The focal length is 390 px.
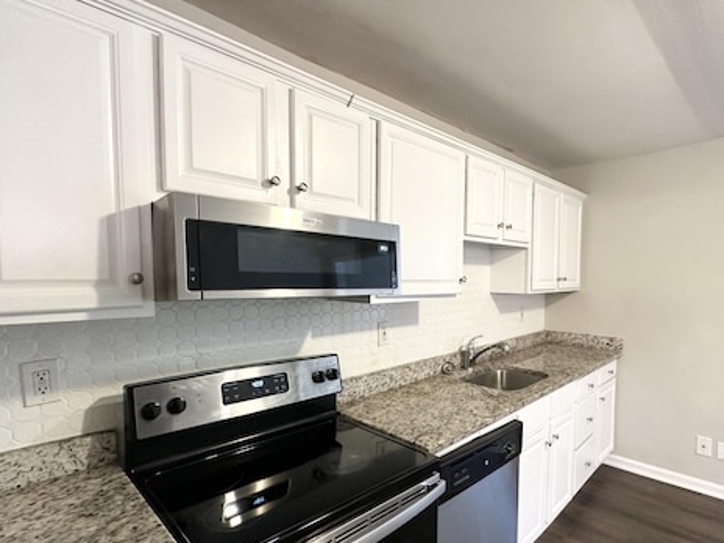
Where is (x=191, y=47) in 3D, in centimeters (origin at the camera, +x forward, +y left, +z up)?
(122, 46, 61)

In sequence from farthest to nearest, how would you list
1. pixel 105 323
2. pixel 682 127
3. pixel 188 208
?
pixel 682 127 → pixel 105 323 → pixel 188 208

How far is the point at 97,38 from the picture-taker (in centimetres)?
110

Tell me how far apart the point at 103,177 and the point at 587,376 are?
272cm

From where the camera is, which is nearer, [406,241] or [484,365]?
[406,241]

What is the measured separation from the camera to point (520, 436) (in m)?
1.68

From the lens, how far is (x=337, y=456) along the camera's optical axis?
133 cm

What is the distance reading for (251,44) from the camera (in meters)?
1.78

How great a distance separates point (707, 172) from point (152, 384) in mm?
3482

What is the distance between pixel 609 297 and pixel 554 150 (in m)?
1.27

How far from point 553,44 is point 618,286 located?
83.9 inches

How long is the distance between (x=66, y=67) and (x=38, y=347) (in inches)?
29.6

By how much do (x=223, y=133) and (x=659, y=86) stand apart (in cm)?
208

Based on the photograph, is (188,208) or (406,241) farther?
(406,241)

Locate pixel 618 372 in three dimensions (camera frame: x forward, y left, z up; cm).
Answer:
(290, -213, -83)

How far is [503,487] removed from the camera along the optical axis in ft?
5.23

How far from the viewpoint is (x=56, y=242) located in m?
1.05

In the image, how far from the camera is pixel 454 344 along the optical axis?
8.03 ft

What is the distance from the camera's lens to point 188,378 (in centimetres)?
136

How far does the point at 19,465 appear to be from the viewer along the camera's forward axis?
3.91 ft

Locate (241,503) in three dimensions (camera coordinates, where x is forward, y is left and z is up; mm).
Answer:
(1099, 326, -651)

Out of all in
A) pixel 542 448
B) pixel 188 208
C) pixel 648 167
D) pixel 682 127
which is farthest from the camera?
pixel 648 167
